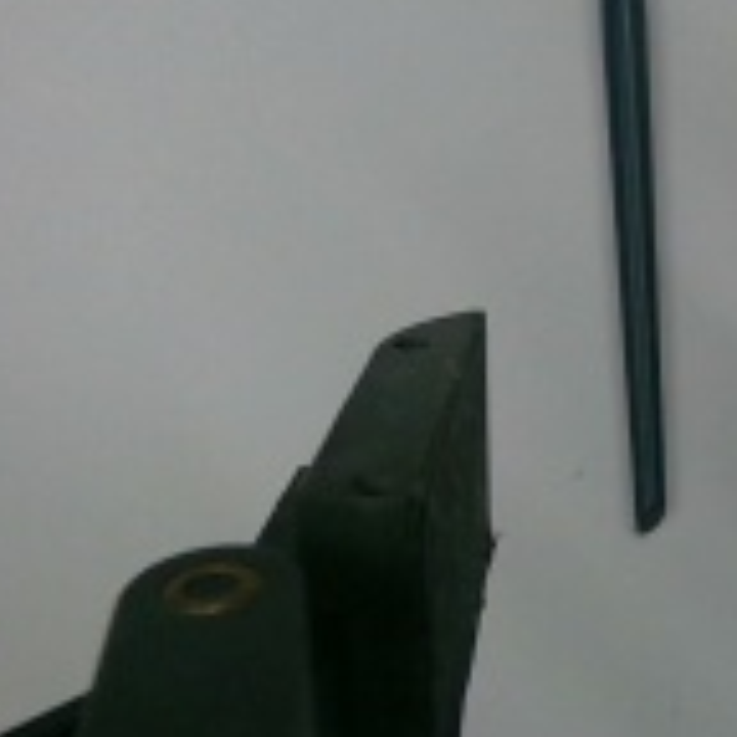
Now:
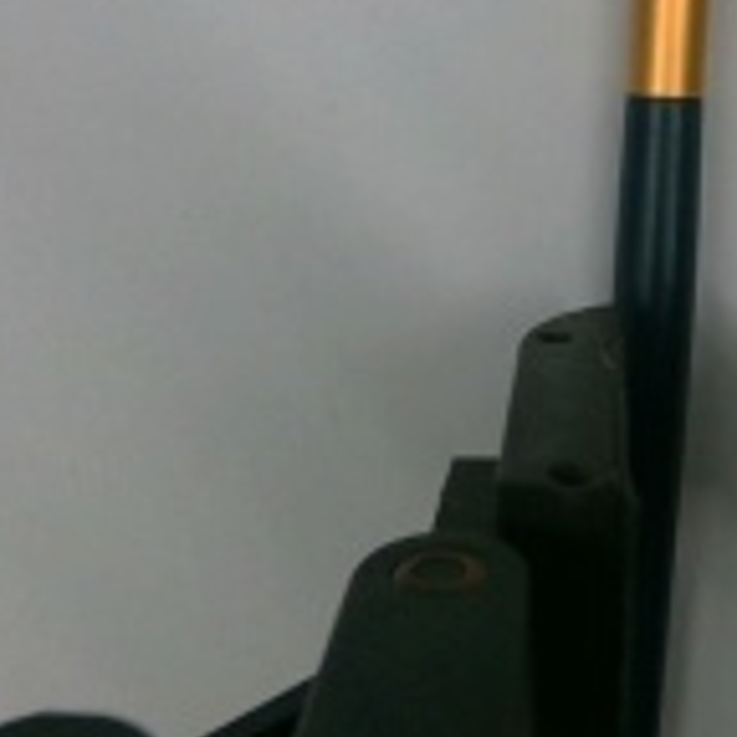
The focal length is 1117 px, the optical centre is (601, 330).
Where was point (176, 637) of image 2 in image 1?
[354, 280]
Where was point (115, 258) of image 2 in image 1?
[326, 55]
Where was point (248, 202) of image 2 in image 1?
[400, 18]
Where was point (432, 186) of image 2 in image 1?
[500, 0]
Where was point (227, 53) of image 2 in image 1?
out of view
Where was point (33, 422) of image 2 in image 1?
[274, 152]
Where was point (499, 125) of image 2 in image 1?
out of view
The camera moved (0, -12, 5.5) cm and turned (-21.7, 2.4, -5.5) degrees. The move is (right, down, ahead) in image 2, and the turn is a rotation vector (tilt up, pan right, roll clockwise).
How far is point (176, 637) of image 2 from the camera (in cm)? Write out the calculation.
In image 1: (354, 280)
Lens distortion: small
Without the rotation = (354, 280) rotated by (21.7, -2.4, 5.5) degrees = (305, -206)
Parallax in y = -206 - 637 = -843 px
Pixels from centre = -206 - 330 = -536 px
Depth = (focal length * move down - pixels from centre * move ahead) / parallax = (1117 * (-12) - (-536) * 5.5) / (-843) = (-13404 - (-2948)) / (-843) = -10456 / (-843) = 12.4 cm
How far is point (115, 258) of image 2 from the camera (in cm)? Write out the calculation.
In image 1: (326, 55)
Lens distortion: small
Without the rotation = (326, 55) rotated by (21.7, -2.4, 5.5) degrees = (272, -511)
Parallax in y = -511 - 258 = -769 px
Pixels from centre = -511 - 330 = -841 px
Depth = (focal length * move down - pixels from centre * move ahead) / parallax = (1117 * (-12) - (-841) * 5.5) / (-769) = (-13404 - (-4625.5)) / (-769) = -8778.5 / (-769) = 11.4 cm
